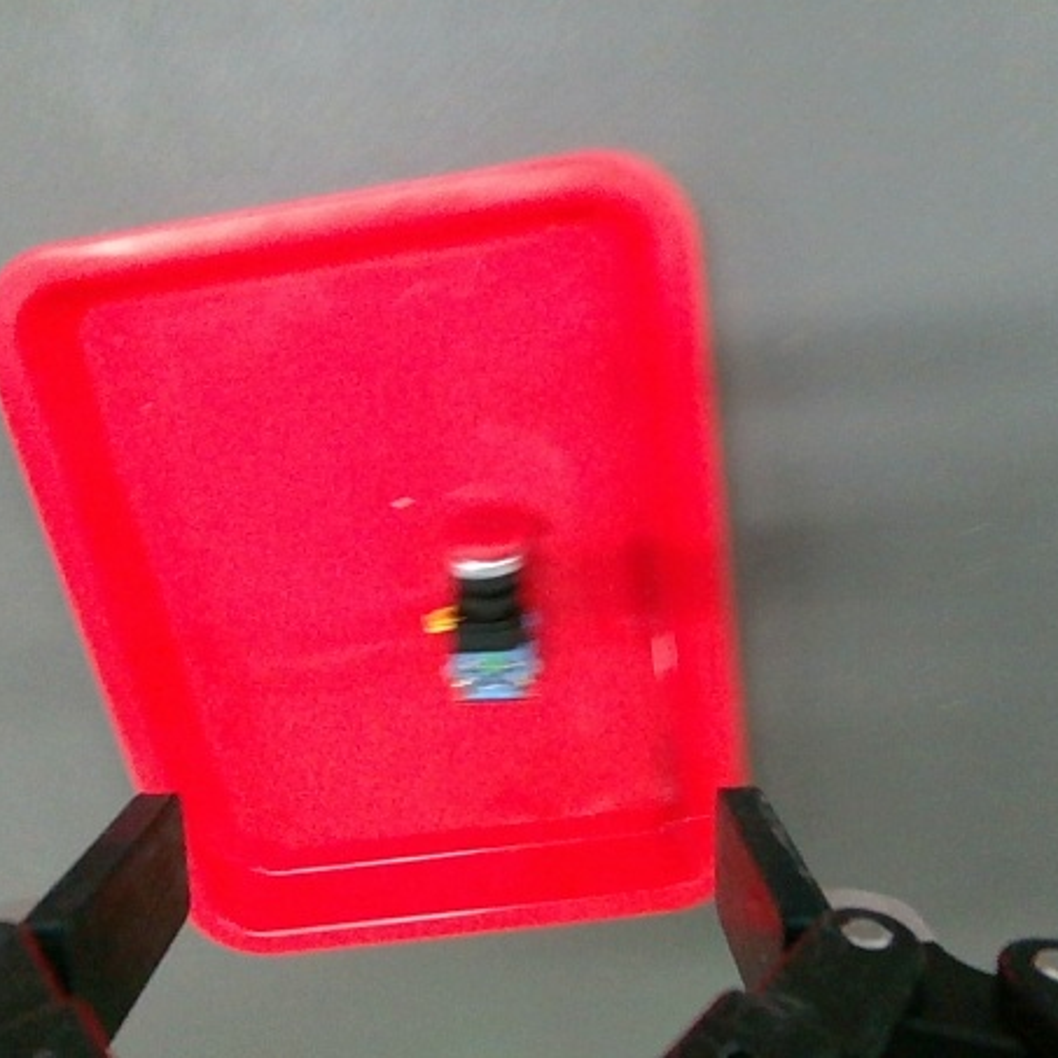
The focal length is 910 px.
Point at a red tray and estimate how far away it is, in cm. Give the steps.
Location: (279, 405)
Edge pixels: (80, 619), (721, 515)
Size in pixels = sqrt((721 - 80)^2 + (619 - 515)^2) = 649 px
Actual size ≈ 26.8 cm
Distance = focal length * actual size / size in pixels = 910 * 26.8 / 649 = 37.6 cm
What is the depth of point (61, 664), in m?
0.412
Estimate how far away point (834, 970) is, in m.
0.099
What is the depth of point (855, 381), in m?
0.362
